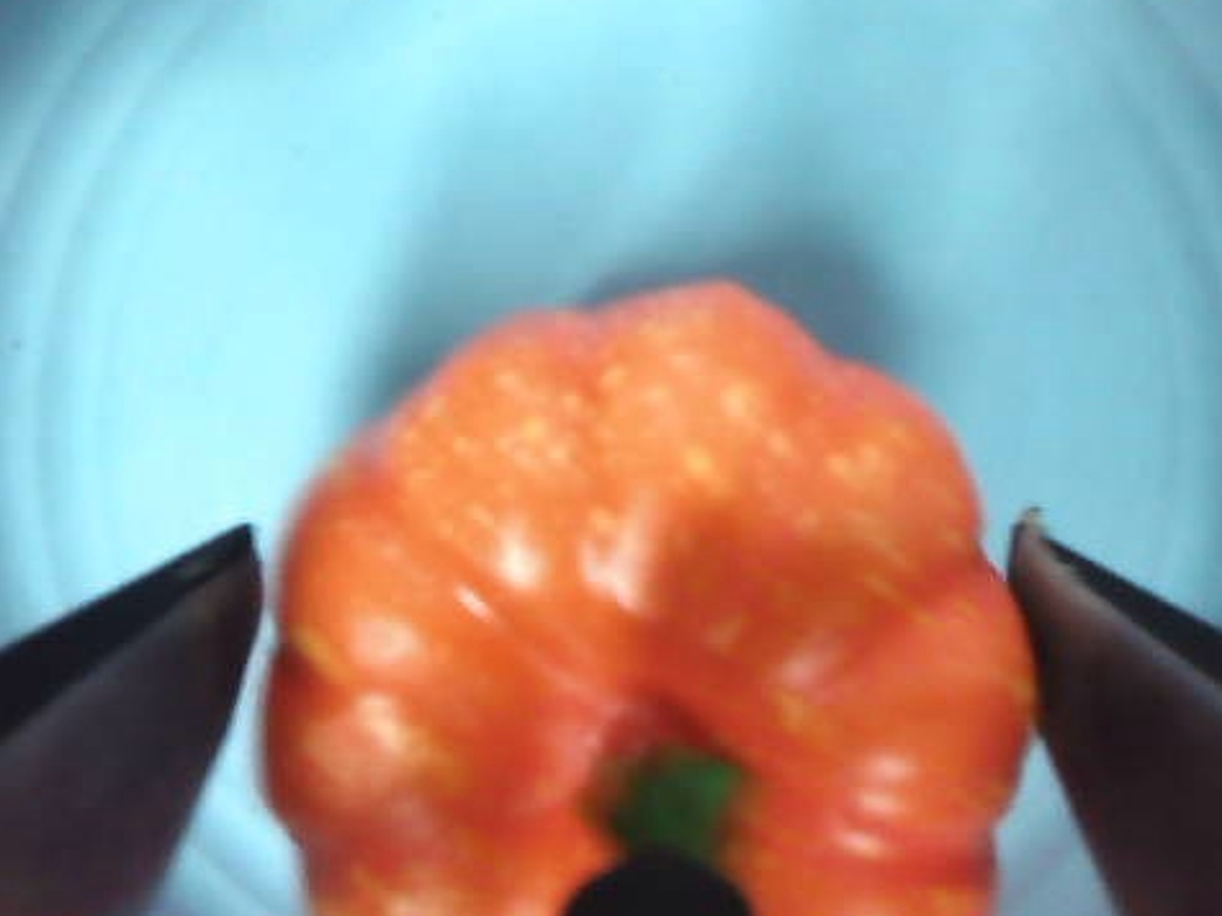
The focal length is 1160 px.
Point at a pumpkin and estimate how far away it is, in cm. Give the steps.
Pixel: (659, 490)
Opposite edges: (281, 617), (1020, 617)
Span in pixels = 1020 - 281 = 739 px
True span ≈ 7.1 cm
Depth = focal length · true span / span in pixels = 1160 · 7.1 / 739 = 11.1 cm
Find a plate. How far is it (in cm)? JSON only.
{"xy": [564, 29], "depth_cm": 16.4}
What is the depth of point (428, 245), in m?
0.16
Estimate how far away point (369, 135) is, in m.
0.16
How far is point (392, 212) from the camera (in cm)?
16.2
